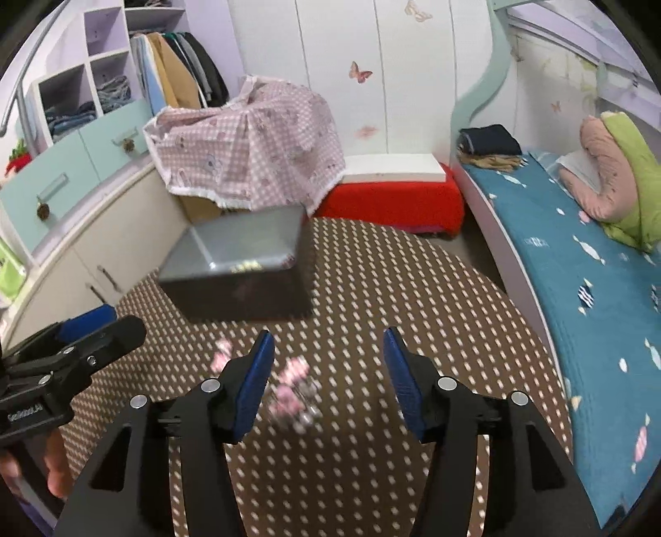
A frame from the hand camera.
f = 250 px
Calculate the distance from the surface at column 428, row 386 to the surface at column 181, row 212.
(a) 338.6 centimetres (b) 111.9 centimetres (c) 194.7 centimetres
(b)
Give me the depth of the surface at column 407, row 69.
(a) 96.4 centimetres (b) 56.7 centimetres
(a)
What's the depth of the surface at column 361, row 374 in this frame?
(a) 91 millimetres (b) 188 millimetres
(b)
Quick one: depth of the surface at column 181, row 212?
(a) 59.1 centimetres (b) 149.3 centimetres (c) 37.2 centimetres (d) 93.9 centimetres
(d)
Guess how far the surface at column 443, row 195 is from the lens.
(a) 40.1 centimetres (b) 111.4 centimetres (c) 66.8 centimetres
(b)
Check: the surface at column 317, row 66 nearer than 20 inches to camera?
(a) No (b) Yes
(a)
